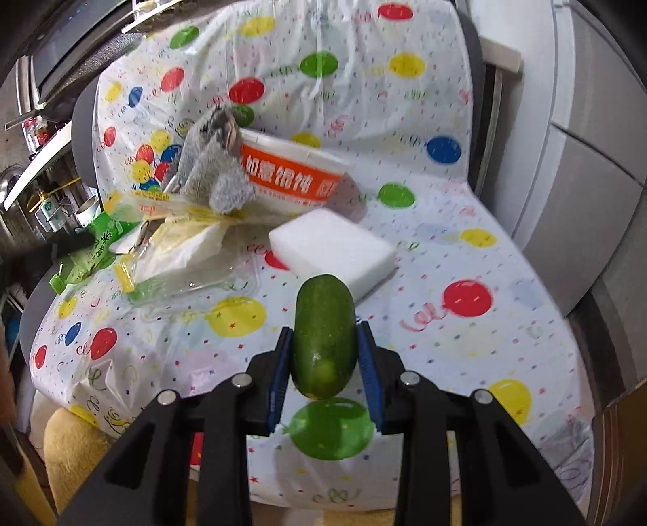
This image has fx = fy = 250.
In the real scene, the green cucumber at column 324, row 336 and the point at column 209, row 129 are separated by 24.1 cm, point to point.
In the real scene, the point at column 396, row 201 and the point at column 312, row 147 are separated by 14.2 cm, point to point.
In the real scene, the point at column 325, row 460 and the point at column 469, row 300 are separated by 17.1 cm, point to point.
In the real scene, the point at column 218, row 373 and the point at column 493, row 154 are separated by 67.2 cm, point to point.
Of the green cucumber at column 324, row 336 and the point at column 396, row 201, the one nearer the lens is the green cucumber at column 324, row 336.
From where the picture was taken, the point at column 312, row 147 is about 32.7 cm away.
